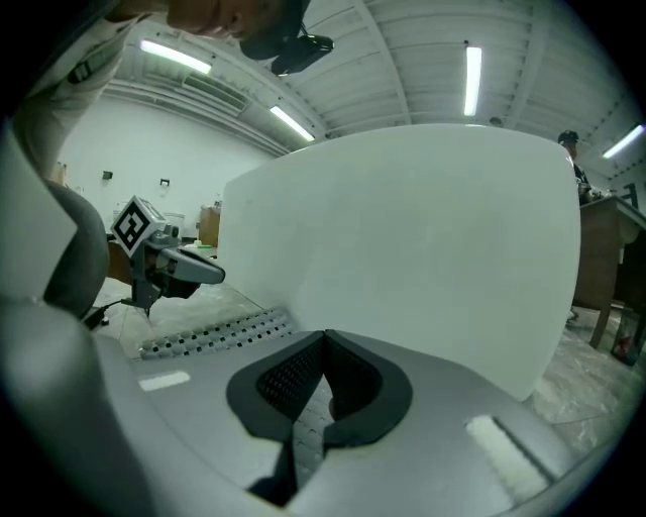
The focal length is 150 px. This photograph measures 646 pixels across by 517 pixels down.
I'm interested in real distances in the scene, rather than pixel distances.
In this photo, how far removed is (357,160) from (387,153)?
7.0cm

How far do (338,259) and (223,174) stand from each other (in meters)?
3.669

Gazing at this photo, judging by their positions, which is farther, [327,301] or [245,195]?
[245,195]

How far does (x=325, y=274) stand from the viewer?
0.377 meters

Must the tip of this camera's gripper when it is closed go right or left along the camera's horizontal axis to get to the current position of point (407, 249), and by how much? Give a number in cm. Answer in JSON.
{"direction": "right", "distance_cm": 16.5}

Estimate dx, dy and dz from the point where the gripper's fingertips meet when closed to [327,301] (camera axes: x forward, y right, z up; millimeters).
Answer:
(269, 10, -59)

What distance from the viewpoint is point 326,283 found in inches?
14.78

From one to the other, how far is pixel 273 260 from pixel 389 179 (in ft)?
1.325

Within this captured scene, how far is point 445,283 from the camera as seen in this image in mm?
240

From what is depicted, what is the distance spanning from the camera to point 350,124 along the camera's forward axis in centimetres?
237.8

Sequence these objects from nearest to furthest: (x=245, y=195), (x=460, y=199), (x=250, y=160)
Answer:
(x=460, y=199) < (x=245, y=195) < (x=250, y=160)

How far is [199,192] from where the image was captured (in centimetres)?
237.3

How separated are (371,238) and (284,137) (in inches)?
166.33

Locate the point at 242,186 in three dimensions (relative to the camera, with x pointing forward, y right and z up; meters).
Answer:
(0.609, -0.382, 0.322)

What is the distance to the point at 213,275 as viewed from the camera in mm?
243

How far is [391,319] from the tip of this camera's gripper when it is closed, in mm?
250

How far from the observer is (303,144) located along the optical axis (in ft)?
11.331

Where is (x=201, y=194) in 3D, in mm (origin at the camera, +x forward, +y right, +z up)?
(2416, -2494, 1247)

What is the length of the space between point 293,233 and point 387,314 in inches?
12.70

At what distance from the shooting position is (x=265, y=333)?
0.326m

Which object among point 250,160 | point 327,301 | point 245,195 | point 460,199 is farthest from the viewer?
point 250,160

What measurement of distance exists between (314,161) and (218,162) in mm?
3518

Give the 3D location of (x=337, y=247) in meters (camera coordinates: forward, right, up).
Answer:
(0.358, 0.026, 0.021)

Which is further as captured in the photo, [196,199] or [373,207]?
[196,199]

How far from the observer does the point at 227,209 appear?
0.689m

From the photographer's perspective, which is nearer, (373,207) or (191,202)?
(373,207)

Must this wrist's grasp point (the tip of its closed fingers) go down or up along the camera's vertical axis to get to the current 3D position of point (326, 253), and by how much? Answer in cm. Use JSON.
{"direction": "up", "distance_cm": 6.0}
